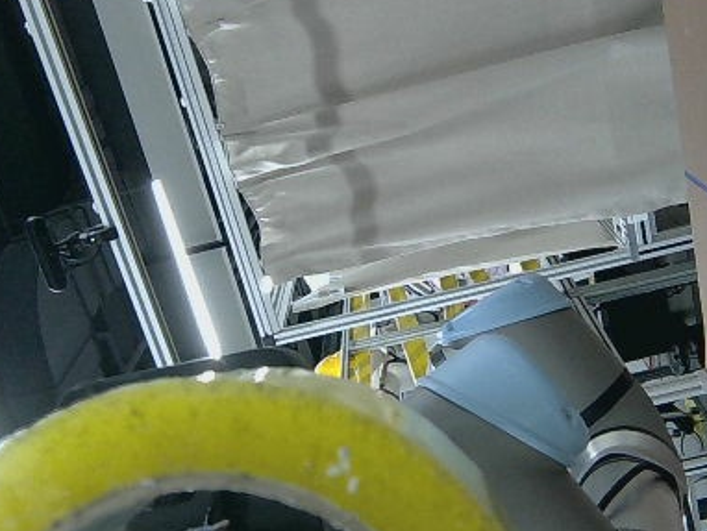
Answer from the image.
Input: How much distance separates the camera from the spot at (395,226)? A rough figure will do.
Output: around 206 centimeters
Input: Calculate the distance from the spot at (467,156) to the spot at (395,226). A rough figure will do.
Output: around 24 centimeters
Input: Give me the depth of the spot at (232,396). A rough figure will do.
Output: around 12 centimeters
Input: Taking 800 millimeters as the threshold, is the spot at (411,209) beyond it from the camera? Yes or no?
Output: yes
